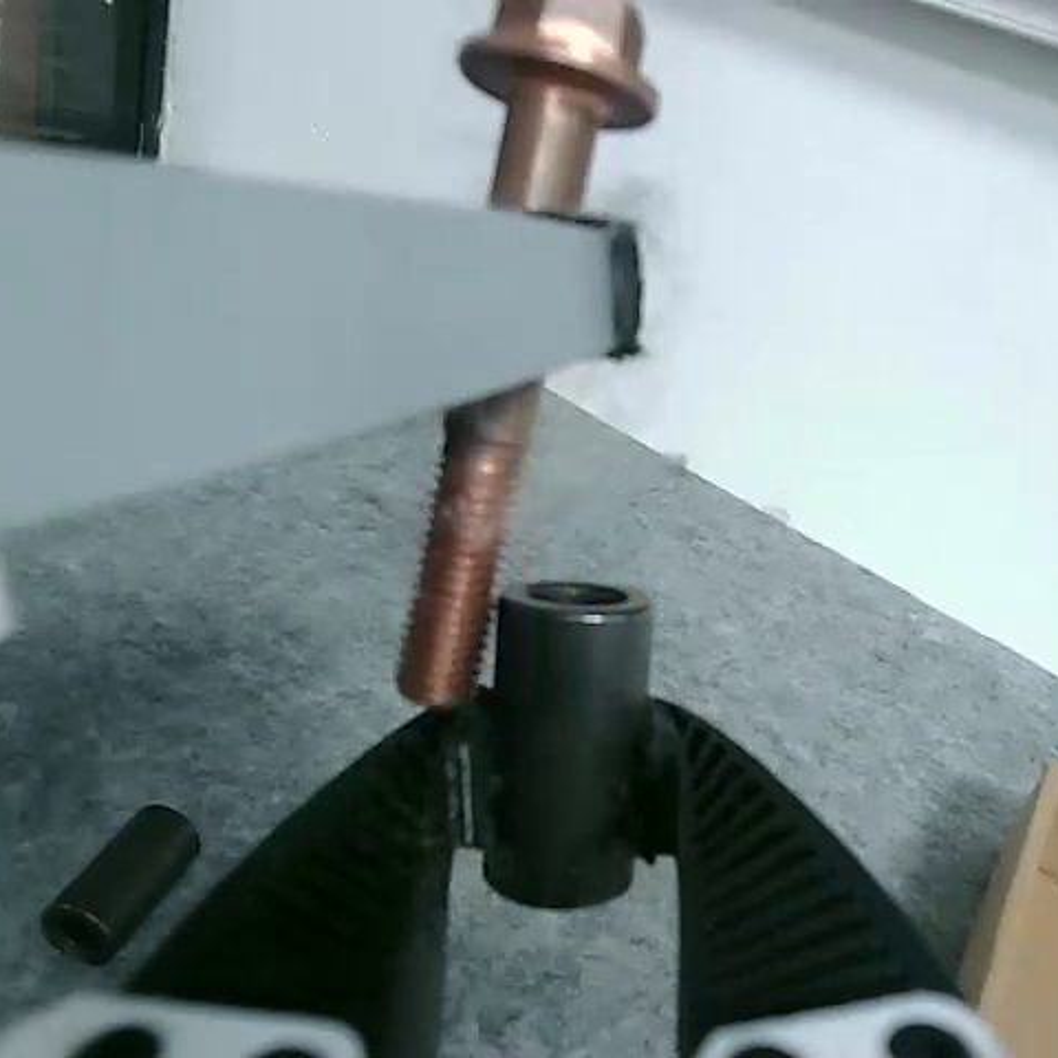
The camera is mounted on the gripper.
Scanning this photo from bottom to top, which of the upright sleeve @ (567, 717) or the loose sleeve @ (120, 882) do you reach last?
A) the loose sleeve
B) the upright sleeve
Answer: B)
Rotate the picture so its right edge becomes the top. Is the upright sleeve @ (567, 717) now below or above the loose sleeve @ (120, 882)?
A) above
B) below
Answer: A)
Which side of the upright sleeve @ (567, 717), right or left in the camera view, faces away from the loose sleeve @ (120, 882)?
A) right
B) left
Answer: A)
